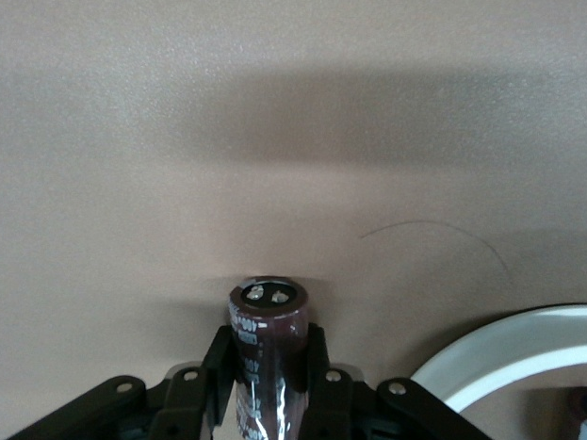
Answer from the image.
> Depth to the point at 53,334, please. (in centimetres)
Depth: 16.0 cm.
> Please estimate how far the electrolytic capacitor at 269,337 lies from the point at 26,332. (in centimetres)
Approximately 11.5 cm.
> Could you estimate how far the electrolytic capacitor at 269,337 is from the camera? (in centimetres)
It's about 12.8 cm away.
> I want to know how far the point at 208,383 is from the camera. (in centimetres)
Somewhere near 11.6 cm.
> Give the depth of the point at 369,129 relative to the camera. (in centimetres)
It's about 13.2 cm away.
